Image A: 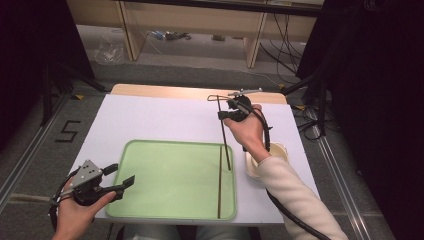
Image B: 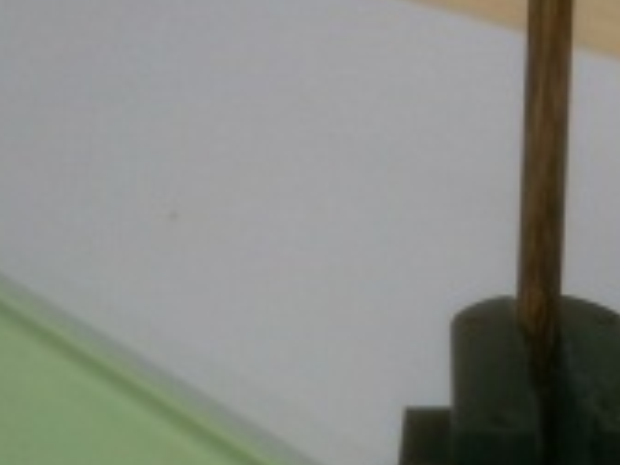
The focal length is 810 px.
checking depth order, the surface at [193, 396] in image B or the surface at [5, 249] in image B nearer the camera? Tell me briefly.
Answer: The surface at [193, 396] in image B, it seems.
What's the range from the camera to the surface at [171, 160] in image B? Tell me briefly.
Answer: That's 396 mm.
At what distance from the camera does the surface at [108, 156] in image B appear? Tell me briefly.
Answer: 410 mm.
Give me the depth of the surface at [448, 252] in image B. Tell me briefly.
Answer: Maybe 314 mm.
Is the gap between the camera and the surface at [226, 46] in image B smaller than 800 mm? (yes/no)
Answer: Yes.
